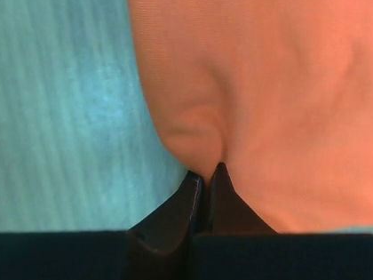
Question: What's the range from the camera to the orange cloth located at (328,51), in inches? Round it.
Answer: About 6 inches from the camera.

Question: please estimate depth for the surface at (340,170)
Answer in inches. Round it.
Answer: Estimated at 6 inches.

Question: Give the depth of the surface at (177,154) relative to the camera. Answer in inches. Round it.
Answer: That's 6 inches.

